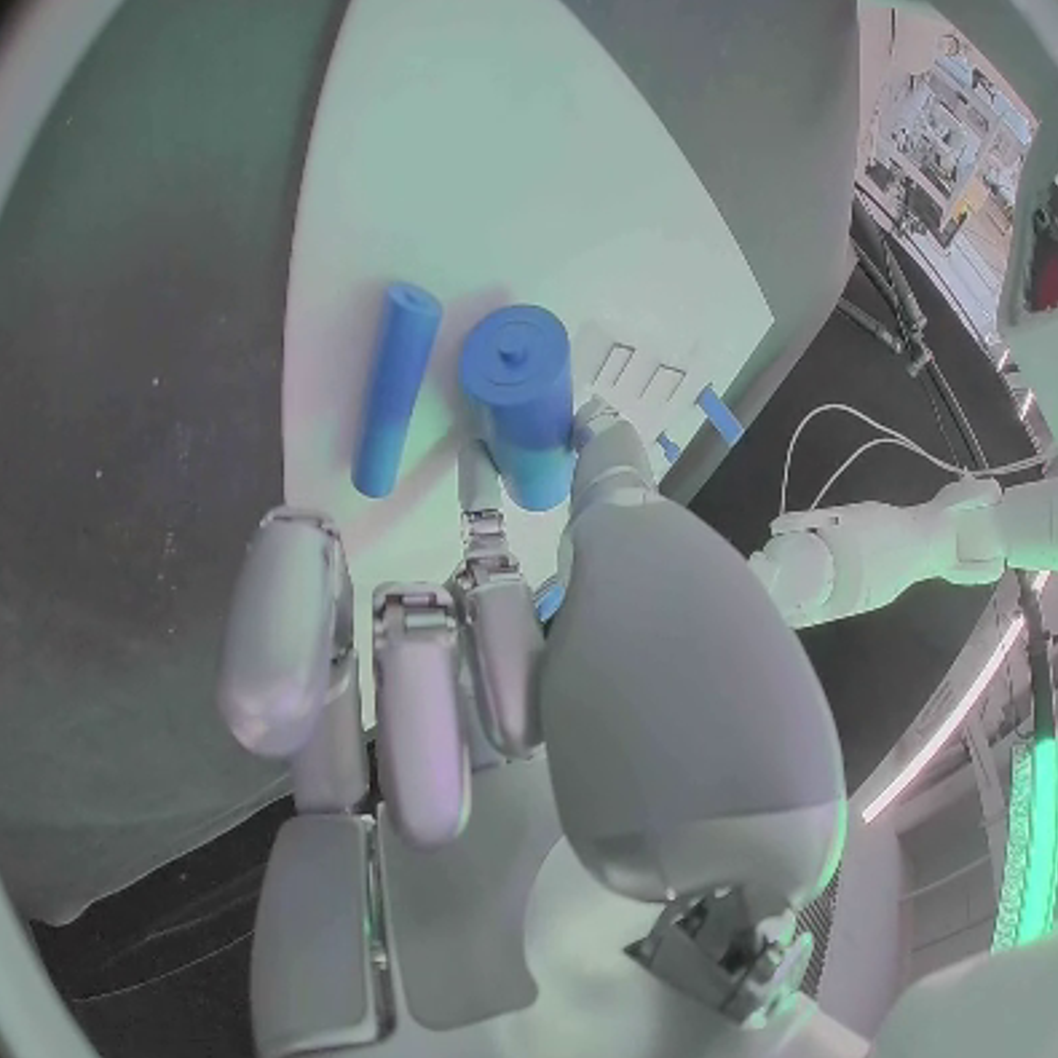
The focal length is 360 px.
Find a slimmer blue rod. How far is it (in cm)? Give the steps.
Pixel: (395, 384)
Endpoints: (375, 495), (416, 287)
Size in the image = √((416 - 375)² + (495 - 287)²) = 212 px
True size ≈ 4.9 cm
Distance from the camera = focal length × true size / size in the image = 360 × 4.9 / 212 = 8.3 cm
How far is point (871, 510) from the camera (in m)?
0.353
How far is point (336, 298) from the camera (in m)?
0.068
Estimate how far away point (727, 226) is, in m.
0.151
